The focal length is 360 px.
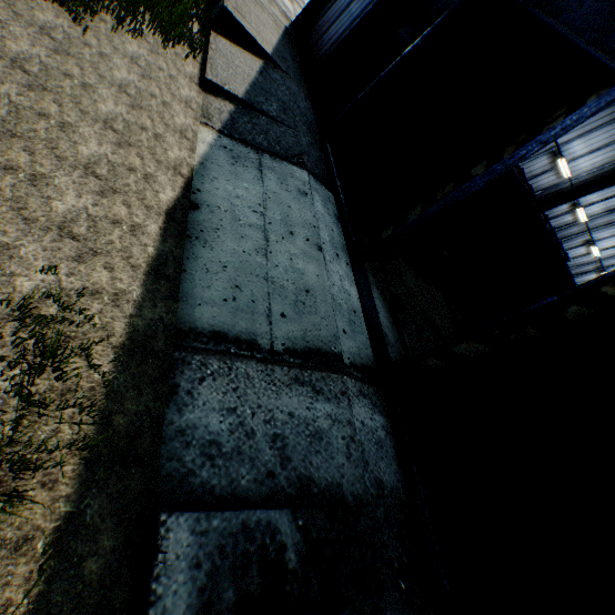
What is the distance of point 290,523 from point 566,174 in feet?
77.3

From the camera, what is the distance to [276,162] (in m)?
6.90

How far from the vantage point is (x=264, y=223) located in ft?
18.5

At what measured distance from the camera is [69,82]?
4.34 metres

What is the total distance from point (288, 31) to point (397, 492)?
15.0 meters

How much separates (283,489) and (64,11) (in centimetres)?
697

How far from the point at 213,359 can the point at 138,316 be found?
0.89 m

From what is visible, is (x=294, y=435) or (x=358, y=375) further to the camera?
(x=358, y=375)

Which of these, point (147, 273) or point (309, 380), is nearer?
point (147, 273)

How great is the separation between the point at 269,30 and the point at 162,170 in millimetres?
8713

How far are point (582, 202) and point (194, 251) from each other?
84.0 feet

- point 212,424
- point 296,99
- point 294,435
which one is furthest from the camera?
point 296,99

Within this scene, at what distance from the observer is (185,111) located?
615 centimetres

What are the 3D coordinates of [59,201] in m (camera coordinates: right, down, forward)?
(-2.51, -1.06, 3.46)

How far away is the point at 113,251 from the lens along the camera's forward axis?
368cm

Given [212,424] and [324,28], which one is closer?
[212,424]

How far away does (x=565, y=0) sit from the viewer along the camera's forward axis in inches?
232

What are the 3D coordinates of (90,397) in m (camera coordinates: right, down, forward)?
(-1.80, 0.75, 2.85)

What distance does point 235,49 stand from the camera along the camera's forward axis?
343 inches

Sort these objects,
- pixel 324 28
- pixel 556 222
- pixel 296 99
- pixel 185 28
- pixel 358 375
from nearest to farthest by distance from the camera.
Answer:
1. pixel 358 375
2. pixel 185 28
3. pixel 296 99
4. pixel 324 28
5. pixel 556 222

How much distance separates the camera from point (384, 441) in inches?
184

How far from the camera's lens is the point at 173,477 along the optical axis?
3.02m

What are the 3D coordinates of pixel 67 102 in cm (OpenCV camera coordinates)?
(-291, -247, 416)
